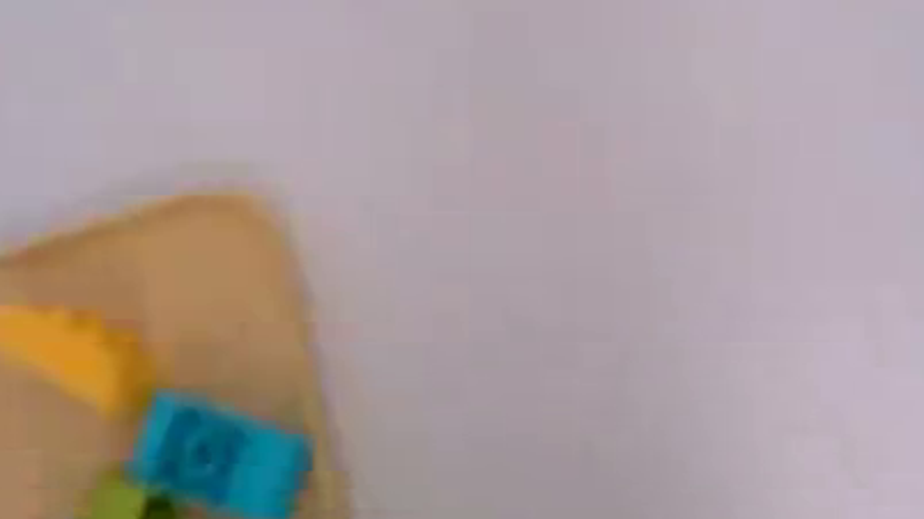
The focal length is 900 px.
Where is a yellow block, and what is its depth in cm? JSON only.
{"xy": [74, 357], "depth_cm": 31.3}
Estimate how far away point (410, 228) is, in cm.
33.9
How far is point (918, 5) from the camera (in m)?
0.325
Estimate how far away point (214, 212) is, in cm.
34.9
